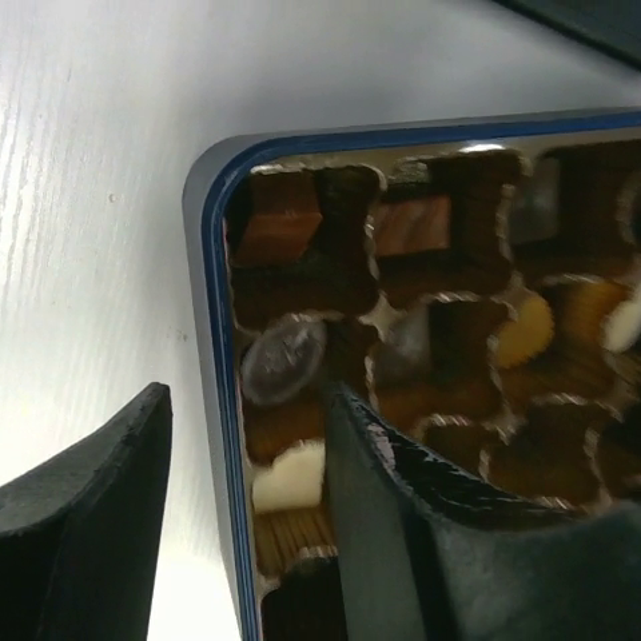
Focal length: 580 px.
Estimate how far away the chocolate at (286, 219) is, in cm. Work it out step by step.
True span ≈ 2.1 cm
Endpoints: (247, 219), (322, 219)
Apparent span = 322 - 247 = 75 px
Depth = focal length · true span / apparent span = 580 · 2.1 / 75 = 16.2 cm
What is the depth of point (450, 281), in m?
0.181
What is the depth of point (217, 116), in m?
0.185
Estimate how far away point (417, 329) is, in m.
0.197
